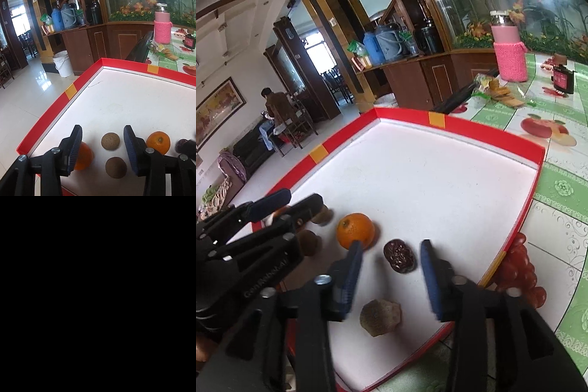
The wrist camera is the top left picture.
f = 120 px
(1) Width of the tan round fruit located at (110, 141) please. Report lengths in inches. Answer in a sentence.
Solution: To fit around the tan round fruit located at (110, 141), the fingers should spread 0.9 inches.
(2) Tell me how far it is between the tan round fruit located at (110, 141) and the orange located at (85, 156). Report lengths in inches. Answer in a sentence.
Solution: A straight line from the tan round fruit located at (110, 141) to the orange located at (85, 156) would be 1.4 inches long.
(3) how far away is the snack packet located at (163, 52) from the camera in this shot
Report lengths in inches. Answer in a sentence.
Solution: Judging by eye, the snack packet located at (163, 52) is 12.9 inches from the camera.
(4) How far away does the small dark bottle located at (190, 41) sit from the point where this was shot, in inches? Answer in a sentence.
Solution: Looking through the camera, the small dark bottle located at (190, 41) is about 14.4 inches away.
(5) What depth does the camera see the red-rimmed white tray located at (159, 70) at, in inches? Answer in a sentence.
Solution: Along the camera's viewing axis, the red-rimmed white tray located at (159, 70) is 8.9 inches out.
